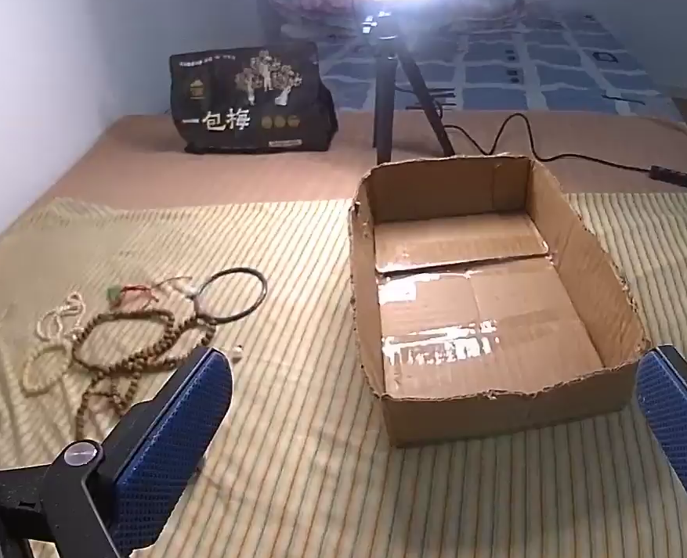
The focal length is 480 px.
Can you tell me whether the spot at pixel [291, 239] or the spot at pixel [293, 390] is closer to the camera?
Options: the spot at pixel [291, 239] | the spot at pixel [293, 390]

the spot at pixel [293, 390]

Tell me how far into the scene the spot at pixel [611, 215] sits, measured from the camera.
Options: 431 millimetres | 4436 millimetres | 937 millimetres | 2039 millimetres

431 millimetres

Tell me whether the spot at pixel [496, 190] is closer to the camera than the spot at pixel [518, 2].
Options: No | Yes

Yes

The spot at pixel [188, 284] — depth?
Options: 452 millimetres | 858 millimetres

452 millimetres

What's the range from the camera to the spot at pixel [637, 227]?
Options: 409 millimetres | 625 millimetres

409 millimetres

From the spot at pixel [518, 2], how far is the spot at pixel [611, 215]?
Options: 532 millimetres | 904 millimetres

904 millimetres

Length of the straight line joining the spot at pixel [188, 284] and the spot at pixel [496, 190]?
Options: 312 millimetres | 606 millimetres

312 millimetres

